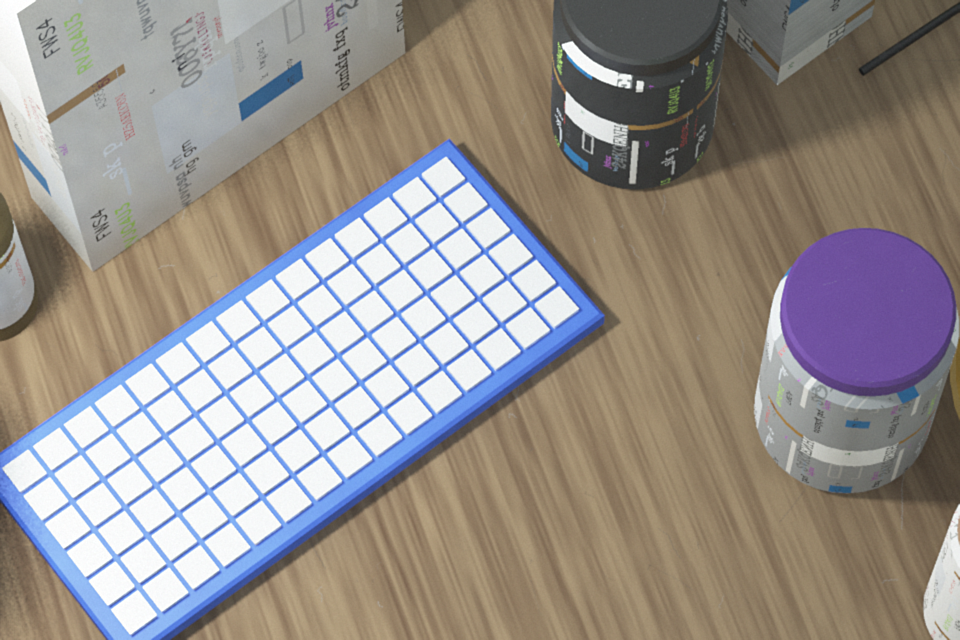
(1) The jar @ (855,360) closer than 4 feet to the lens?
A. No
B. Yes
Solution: A. No
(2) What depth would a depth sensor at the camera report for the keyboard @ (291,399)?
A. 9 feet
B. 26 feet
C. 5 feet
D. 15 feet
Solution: C. 5 feet
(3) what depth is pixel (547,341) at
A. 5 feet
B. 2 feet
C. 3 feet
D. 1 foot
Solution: A. 5 feet
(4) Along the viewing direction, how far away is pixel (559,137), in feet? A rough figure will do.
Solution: 5 feet
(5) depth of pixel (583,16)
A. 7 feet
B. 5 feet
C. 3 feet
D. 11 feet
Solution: B. 5 feet
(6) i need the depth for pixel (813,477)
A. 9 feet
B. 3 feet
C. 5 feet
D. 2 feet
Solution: C. 5 feet
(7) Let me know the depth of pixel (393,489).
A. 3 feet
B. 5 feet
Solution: B. 5 feet
